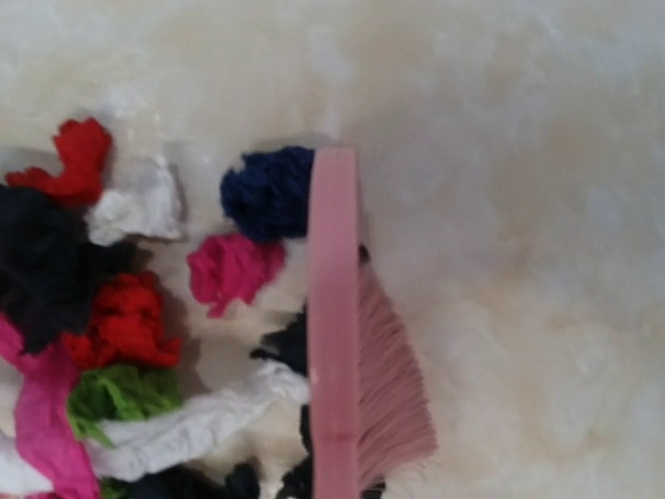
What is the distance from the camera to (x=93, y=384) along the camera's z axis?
0.189 meters

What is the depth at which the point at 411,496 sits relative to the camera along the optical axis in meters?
0.227

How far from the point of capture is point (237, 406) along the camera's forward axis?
0.208 metres

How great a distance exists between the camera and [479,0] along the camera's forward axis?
0.729 ft

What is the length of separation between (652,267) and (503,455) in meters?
0.104

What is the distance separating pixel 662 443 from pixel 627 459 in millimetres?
20

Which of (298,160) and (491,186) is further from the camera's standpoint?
(491,186)

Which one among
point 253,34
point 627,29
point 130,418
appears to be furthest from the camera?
point 627,29

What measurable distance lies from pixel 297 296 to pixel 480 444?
98mm

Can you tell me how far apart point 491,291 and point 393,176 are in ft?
0.197

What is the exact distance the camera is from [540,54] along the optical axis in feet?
0.743

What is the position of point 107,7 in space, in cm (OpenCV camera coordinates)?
(-8.5, -9.2, 20.3)

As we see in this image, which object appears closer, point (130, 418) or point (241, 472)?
point (130, 418)

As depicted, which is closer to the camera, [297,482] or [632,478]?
[297,482]

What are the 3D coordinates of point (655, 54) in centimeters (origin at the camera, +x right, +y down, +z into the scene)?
(14.4, -8.7, 23.4)

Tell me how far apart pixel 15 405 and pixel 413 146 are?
0.174 meters

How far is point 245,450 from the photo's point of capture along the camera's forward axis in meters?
0.217

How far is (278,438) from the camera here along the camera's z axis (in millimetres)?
218

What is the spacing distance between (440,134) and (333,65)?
49 mm

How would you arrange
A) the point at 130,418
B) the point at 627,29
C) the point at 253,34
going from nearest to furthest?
the point at 130,418, the point at 253,34, the point at 627,29

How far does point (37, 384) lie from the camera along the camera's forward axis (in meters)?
0.188

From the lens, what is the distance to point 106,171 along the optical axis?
0.676ft

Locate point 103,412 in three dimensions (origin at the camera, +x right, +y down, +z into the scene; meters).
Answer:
(-0.079, 0.056, 0.189)
